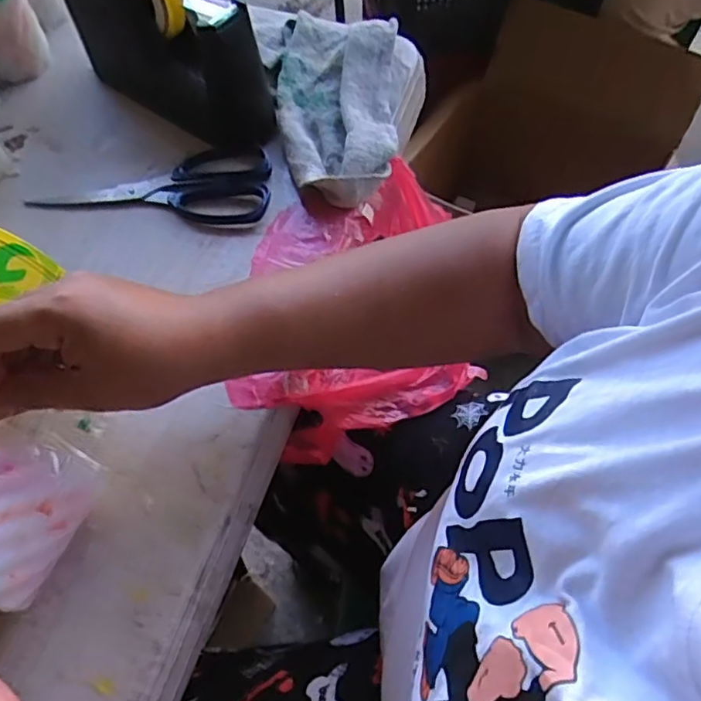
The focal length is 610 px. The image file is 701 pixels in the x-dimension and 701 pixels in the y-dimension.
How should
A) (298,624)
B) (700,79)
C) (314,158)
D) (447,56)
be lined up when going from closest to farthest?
(314,158), (298,624), (700,79), (447,56)

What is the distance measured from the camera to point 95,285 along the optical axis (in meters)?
0.30

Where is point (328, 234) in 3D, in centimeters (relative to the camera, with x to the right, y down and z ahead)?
(-1.5, -8.5, 45.7)

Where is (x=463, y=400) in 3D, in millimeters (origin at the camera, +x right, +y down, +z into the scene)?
(97, 43, 507)

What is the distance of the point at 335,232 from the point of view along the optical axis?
457mm

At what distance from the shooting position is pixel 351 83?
1.659 feet

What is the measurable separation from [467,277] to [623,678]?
0.725 feet

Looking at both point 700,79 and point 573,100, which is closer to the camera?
point 700,79

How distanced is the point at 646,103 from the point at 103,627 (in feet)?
4.36

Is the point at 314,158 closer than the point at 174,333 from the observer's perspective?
No

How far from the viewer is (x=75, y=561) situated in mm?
345

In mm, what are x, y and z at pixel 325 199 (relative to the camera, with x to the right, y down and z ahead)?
(-17, -115, 472)

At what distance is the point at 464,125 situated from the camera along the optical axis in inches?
53.27

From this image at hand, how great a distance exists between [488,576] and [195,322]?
0.18 m

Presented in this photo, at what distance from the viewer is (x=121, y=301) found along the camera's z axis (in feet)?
0.99

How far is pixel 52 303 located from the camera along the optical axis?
28.6 centimetres

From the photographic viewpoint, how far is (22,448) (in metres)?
0.31

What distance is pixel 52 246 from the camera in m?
0.47

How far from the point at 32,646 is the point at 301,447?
236mm

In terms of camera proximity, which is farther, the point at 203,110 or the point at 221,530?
the point at 203,110

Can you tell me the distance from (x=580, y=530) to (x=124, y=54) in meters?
0.48

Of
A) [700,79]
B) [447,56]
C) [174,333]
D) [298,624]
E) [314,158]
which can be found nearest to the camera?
[174,333]

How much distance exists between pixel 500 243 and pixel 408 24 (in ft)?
4.00
